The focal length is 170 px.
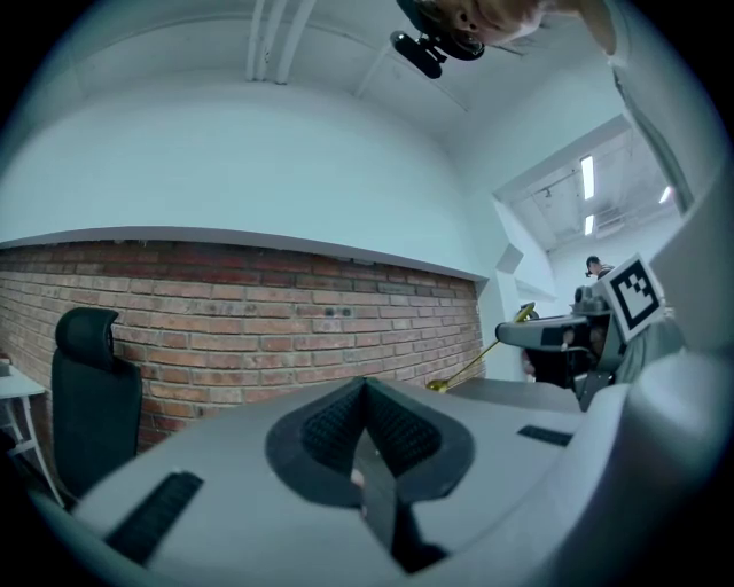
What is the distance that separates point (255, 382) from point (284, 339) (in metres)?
0.18

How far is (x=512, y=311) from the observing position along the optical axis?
1.06 m

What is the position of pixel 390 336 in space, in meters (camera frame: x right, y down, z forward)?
(0.110, 0.196, 0.758)

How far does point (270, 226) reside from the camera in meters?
0.50

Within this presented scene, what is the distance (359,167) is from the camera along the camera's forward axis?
75.5 cm

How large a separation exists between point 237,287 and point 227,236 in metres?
0.17

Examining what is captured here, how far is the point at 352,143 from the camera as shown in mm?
789

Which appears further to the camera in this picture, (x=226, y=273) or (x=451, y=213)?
(x=451, y=213)

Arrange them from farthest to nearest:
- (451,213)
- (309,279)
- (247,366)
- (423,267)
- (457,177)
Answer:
(457,177) > (451,213) > (423,267) > (309,279) > (247,366)

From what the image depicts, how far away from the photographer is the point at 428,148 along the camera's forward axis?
1258mm

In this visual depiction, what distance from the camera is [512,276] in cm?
120.0

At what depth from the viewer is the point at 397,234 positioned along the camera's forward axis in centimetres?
74.9

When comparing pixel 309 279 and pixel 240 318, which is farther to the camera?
pixel 309 279

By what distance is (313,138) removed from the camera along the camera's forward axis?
0.67 m

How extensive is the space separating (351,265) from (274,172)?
496 mm

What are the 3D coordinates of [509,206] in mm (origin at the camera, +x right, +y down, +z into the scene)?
(2246, -1348, 2079)

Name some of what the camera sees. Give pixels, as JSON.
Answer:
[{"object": "spoon", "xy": [479, 358]}]

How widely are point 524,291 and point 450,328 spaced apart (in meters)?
1.63
